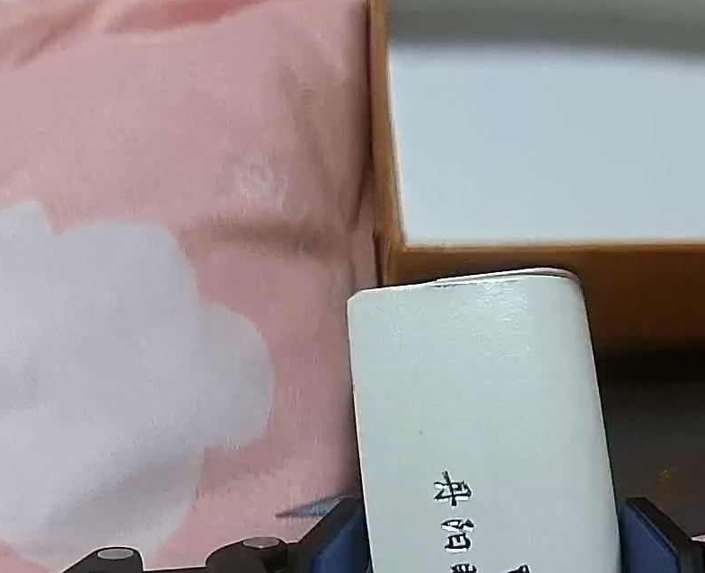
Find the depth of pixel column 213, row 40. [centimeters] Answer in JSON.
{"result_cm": 26.0}
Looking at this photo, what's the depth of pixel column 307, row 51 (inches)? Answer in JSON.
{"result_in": 10.8}
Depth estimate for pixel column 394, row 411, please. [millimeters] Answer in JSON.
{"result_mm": 139}
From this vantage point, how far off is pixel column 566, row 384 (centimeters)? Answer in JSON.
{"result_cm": 13.4}
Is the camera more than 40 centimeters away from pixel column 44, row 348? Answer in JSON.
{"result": false}
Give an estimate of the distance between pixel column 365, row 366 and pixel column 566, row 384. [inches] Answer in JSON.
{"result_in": 1.7}
